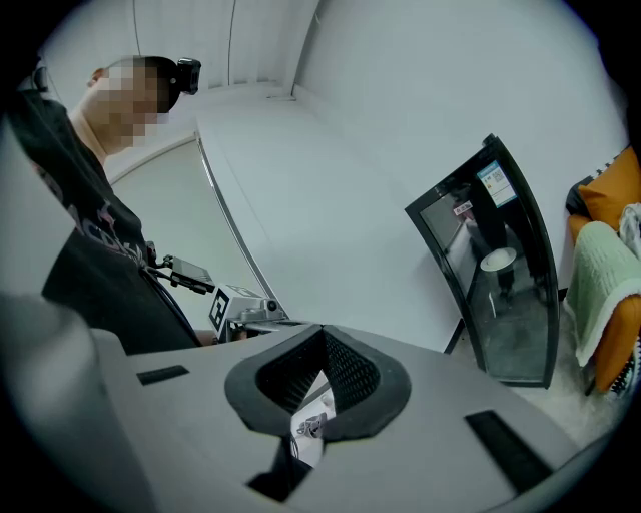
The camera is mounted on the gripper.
Query: Which is closer to where the photo was taken from, pixel [257, 134] or pixel [338, 365]?
Result: pixel [338, 365]
Query: So how far away from us is pixel [348, 269] in this picture (inches)? Roughly is fine. Just the number.
Result: 30
Query: Depth comparison between pixel [301, 245] and pixel [392, 224]: which is farther?
Result: pixel [392, 224]
Query: Could you estimate how much farther pixel [403, 311] is from the camera than pixel [263, 303] (inches)? Roughly is fine. Just the number.
Result: 21
